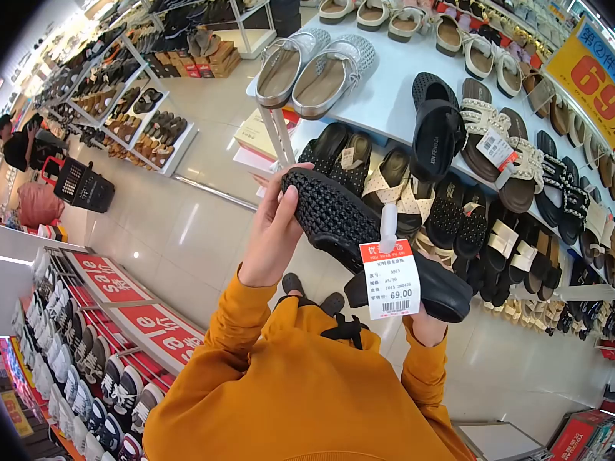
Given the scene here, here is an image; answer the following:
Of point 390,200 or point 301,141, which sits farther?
point 301,141

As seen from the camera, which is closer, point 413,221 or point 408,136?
point 408,136

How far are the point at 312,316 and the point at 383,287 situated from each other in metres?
0.463

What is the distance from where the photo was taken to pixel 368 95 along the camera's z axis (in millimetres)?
347

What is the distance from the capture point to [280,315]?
23.33 inches

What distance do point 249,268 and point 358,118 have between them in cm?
27.3

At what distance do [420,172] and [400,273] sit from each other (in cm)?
17.5

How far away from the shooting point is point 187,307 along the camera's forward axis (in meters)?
1.531

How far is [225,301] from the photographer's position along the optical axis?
0.986 ft

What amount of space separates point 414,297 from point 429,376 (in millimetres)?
222

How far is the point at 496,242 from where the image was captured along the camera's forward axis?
52.0cm

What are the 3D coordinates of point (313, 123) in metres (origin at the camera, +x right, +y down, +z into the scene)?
(0.015, -0.343, 0.708)

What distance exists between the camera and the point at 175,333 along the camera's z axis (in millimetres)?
1071

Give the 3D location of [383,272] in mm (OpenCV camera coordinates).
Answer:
(60, 33, 180)

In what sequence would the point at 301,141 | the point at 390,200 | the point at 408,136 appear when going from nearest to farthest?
the point at 408,136
the point at 390,200
the point at 301,141

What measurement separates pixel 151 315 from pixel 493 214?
1720mm

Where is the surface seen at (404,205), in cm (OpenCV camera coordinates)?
(25.0, -6.7, 57.5)

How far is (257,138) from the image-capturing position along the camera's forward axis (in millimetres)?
907

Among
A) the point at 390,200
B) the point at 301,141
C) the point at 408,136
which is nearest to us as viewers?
the point at 408,136

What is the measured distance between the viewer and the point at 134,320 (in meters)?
0.925

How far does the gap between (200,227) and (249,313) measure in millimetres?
1550

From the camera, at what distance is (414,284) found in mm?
177
